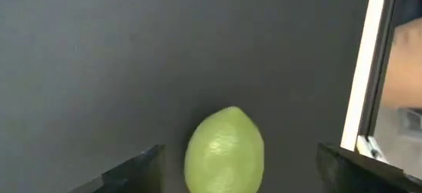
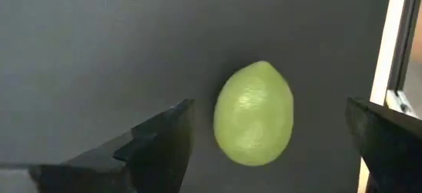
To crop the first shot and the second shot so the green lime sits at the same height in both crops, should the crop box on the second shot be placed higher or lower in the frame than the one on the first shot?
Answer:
higher
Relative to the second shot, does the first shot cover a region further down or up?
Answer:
up
